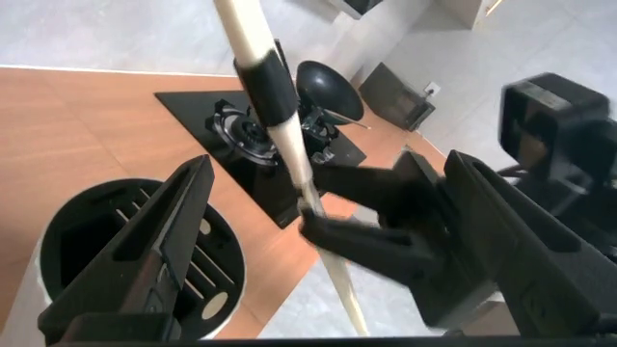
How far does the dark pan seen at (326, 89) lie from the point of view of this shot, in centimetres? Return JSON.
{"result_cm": 114.6}
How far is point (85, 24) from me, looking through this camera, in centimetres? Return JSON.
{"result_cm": 54.1}
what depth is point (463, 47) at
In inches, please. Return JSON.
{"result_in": 69.0}
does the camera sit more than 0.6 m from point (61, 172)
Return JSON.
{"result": false}
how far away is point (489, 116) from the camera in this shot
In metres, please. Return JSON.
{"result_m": 1.751}
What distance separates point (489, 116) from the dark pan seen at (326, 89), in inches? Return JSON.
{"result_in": 44.4}
